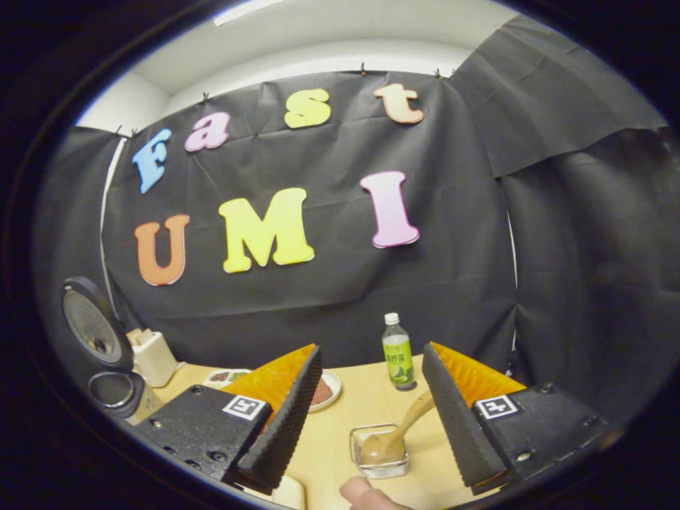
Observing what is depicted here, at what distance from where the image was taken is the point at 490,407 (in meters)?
0.05

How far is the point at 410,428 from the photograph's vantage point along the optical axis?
294 mm

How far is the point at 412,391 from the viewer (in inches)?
16.82

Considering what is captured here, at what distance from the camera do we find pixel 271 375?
10.2cm

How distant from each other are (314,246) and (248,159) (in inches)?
19.01

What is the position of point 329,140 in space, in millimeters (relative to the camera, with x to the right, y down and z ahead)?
(-56, -504, 787)

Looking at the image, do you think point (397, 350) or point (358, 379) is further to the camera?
point (358, 379)

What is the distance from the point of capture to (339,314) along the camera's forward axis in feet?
2.57

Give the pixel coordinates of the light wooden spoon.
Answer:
(392, 438)

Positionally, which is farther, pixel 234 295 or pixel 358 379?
pixel 234 295

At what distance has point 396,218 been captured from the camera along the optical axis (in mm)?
757

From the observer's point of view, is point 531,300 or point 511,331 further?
point 511,331

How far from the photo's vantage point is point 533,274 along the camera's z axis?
59.8 cm

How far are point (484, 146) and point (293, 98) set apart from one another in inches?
33.32

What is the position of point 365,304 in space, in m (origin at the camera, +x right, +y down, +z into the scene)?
(0.089, 0.196, 0.781)

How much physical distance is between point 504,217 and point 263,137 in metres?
1.01

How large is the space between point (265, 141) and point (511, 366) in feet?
5.13

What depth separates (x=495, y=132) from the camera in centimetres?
60.1
